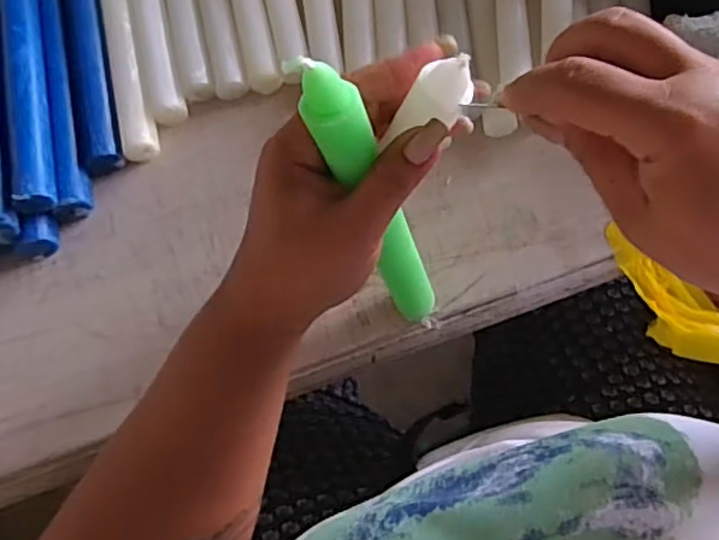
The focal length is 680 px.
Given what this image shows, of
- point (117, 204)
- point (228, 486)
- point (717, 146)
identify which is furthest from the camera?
point (117, 204)

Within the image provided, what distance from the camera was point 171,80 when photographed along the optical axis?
48.1 cm

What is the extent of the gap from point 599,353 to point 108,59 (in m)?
0.42

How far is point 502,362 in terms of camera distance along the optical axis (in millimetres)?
581

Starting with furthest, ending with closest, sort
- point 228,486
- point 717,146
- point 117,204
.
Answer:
point 117,204 > point 228,486 > point 717,146

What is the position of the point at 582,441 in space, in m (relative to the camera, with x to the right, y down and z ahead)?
(0.098, 0.073, 0.293)

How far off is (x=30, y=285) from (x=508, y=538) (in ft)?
1.10

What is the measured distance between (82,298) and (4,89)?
0.15 metres

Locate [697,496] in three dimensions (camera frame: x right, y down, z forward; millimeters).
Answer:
(124, 81, 242)

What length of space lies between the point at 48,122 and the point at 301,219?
0.27 m

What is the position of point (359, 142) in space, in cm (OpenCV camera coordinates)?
(0.1, -4.9, 25.9)

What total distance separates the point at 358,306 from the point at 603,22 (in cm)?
25.0

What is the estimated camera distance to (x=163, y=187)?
18.68 inches

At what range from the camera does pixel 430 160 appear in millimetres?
266

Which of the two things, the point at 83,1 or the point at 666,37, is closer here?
the point at 666,37

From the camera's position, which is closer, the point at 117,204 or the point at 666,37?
the point at 666,37

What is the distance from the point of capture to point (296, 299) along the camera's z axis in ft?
0.97

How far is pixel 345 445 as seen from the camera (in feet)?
1.88

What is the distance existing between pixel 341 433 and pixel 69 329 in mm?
229

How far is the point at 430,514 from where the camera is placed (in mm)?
286

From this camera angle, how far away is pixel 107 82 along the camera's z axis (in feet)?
1.60

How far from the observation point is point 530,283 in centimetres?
41.0
